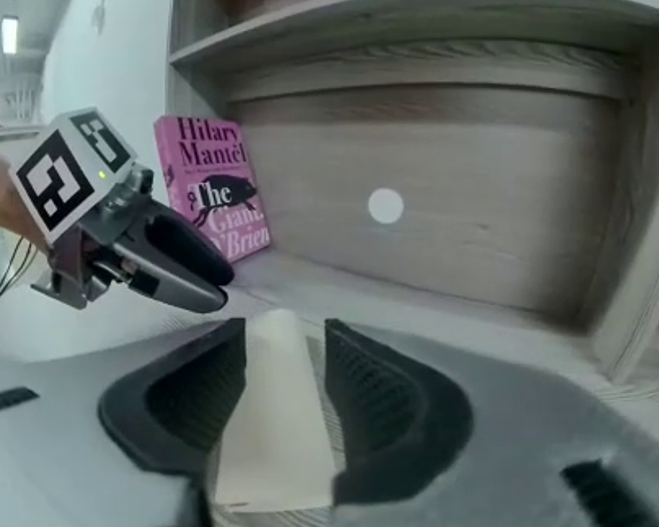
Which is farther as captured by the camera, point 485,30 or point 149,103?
point 149,103

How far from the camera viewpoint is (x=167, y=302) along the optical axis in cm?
17.3

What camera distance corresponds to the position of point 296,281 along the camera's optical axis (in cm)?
37.0

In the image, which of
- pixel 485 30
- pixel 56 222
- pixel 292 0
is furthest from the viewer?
pixel 292 0

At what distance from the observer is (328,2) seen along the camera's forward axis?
0.149 m

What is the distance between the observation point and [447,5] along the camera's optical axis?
141mm

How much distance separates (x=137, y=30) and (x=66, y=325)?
1.458 feet

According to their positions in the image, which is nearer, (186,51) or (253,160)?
(186,51)

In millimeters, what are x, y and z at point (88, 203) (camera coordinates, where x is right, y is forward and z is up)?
(-151, 108, 30)

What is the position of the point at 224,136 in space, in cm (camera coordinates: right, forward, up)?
(-17.7, 35.5, 21.4)

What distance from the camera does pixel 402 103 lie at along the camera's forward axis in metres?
0.281

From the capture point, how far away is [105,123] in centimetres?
12.7

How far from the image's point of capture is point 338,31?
0.671 feet

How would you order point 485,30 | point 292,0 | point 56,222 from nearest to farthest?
point 56,222 → point 485,30 → point 292,0

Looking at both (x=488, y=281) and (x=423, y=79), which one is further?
(x=488, y=281)

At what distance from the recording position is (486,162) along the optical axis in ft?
0.900

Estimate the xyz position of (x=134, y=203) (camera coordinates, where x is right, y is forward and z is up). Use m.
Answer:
(-0.162, 0.162, 0.043)

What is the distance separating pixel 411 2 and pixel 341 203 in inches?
10.83

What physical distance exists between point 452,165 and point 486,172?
0.044m

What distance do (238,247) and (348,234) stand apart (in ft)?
0.590

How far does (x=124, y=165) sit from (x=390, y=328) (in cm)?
30.9

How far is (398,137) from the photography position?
0.995ft

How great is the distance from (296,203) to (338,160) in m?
0.106
